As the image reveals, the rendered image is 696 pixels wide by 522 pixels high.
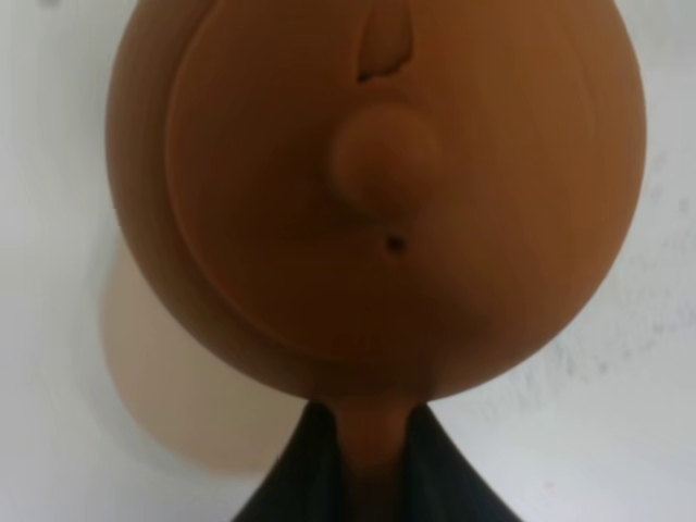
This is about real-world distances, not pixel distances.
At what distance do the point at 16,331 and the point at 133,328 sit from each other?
0.047m

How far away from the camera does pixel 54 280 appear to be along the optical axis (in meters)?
0.259

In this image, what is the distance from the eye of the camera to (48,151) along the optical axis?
0.257 meters

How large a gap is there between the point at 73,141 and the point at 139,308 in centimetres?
6.9

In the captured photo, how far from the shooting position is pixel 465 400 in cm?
24.7

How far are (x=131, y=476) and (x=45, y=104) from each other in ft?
0.485

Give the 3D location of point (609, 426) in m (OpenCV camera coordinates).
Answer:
(0.095, 0.062, 0.243)

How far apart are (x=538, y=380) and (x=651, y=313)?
4.6 centimetres

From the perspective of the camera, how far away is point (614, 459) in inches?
9.57

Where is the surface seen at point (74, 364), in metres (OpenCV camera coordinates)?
(-0.106, 0.042, 0.260)

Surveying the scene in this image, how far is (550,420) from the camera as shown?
244 millimetres

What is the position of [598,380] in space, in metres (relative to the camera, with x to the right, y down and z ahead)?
(0.091, 0.045, 0.242)

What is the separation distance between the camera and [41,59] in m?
0.256

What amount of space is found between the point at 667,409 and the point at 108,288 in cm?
21.2

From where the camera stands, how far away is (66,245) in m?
0.258

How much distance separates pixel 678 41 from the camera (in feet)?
0.767

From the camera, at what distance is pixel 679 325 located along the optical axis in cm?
23.9
